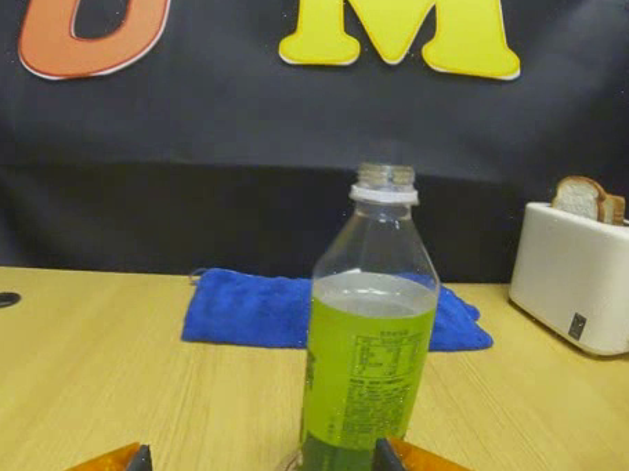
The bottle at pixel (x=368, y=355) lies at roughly 16.8 centimetres from the camera.
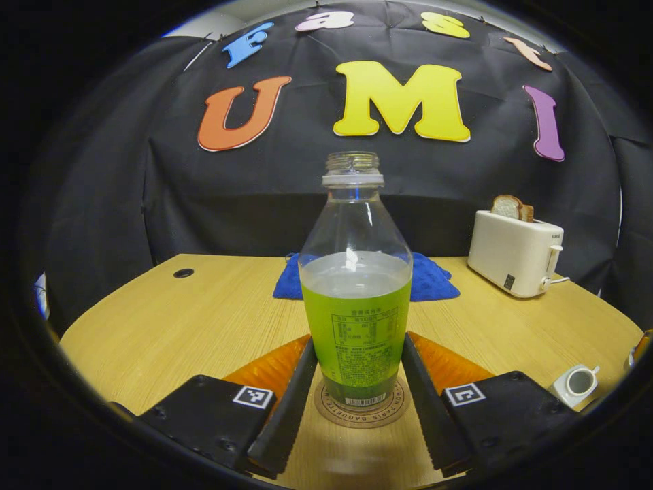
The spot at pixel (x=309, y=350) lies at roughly 11.6 centimetres from the camera.
